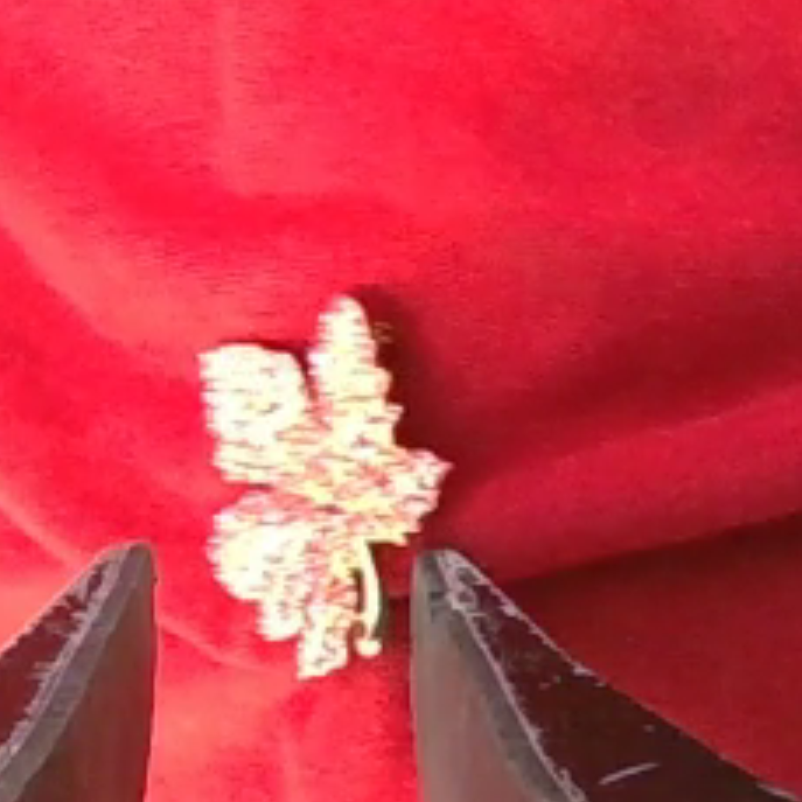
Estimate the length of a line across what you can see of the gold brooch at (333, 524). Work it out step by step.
Actual size: about 3.6 cm
Edges: (263, 349), (379, 638)
Size in pixels = sqrt((379 - 263)^2 + (638 - 349)^2) = 311 px
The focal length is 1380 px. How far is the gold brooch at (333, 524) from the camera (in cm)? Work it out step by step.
Depth = focal length * actual size / size in pixels = 1380 * 3.6 / 311 = 16.0 cm
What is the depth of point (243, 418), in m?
0.17
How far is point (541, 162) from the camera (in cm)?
13.1
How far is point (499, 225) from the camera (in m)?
0.14
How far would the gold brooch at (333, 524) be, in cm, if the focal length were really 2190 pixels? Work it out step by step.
Depth = focal length * actual size / size in pixels = 2190 * 3.6 / 311 = 25.4 cm
